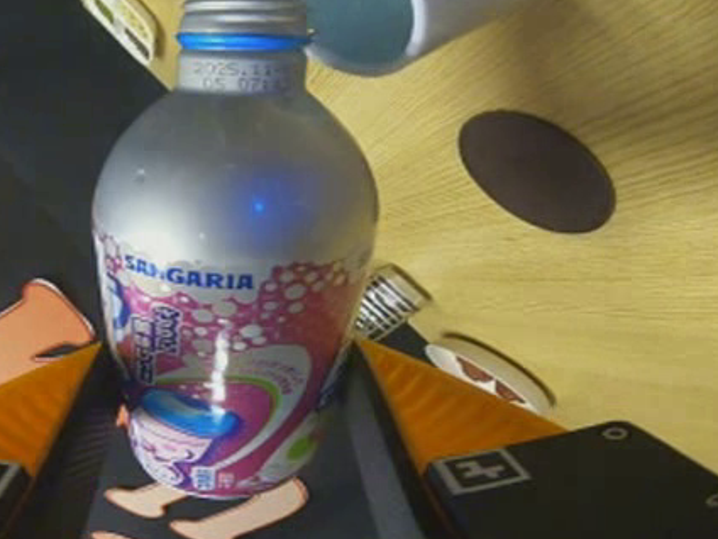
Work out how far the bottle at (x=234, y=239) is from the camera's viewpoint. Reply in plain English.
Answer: 0.09 m, roughly.
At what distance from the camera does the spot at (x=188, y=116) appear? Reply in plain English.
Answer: About 0.09 m from the camera.
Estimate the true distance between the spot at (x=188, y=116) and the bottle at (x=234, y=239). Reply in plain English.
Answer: Straight line: 0.03 m.
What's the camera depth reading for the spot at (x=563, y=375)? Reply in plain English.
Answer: Its depth is about 0.40 m.
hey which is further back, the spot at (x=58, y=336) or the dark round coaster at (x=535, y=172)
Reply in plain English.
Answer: The spot at (x=58, y=336) lies farther out.
